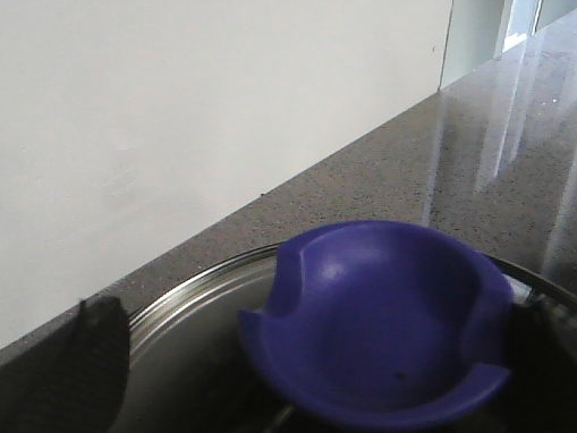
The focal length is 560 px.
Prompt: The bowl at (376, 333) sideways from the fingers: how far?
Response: Right by 1.4cm

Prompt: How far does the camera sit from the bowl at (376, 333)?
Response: About 12.5cm

